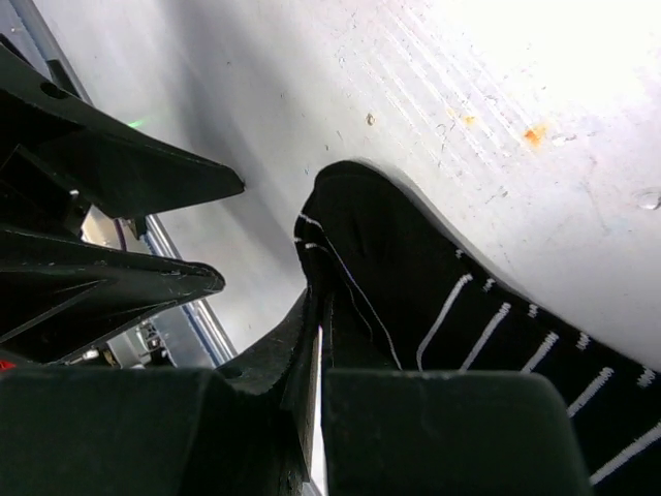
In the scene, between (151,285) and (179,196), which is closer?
(151,285)

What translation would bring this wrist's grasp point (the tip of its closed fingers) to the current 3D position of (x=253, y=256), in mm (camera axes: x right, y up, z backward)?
(-40, 13, -65)

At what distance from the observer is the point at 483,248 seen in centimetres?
9.2

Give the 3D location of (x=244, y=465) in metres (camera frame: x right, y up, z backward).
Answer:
(-0.011, -0.025, -0.045)

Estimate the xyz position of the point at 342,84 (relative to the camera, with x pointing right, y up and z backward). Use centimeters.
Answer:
(0.1, 4.2, -10.6)

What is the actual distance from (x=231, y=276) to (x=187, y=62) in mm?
132

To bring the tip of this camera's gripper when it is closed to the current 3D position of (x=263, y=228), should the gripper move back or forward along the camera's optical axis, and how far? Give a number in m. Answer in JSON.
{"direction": "forward", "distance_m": 0.039}

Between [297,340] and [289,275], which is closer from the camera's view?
[297,340]

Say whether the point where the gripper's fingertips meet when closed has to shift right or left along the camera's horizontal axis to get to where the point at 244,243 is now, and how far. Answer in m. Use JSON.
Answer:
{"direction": "left", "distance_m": 0.045}

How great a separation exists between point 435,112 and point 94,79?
1.139 ft

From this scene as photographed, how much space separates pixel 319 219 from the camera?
0.438 feet

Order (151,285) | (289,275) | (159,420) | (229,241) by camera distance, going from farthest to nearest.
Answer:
(229,241), (289,275), (151,285), (159,420)

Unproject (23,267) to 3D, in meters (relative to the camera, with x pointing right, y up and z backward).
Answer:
(-0.100, -0.007, -0.127)

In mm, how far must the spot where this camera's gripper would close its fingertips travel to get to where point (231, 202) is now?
86

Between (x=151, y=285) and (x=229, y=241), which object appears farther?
(x=229, y=241)

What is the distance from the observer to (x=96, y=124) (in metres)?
0.163

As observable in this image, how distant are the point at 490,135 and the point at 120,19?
0.754 ft

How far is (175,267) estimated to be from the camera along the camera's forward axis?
147 millimetres

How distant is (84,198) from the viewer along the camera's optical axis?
0.669 ft

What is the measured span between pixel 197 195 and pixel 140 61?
9.8 cm

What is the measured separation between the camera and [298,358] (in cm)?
8.5

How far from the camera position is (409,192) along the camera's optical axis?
10.4 cm

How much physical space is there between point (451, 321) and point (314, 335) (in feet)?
0.114

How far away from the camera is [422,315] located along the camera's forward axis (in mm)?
109

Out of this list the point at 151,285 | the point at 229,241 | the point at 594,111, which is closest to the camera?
the point at 594,111

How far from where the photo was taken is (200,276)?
0.150m

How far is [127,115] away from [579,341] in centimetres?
31.8
